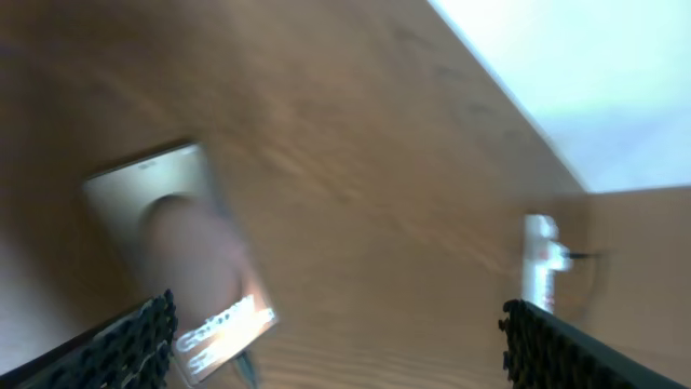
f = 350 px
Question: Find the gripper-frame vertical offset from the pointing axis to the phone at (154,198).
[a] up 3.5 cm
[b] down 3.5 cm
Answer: b

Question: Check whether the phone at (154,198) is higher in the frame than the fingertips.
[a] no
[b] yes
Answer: b

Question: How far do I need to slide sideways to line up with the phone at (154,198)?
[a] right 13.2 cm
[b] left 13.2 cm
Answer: b

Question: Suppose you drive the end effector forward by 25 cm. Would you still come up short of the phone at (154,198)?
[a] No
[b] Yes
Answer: a

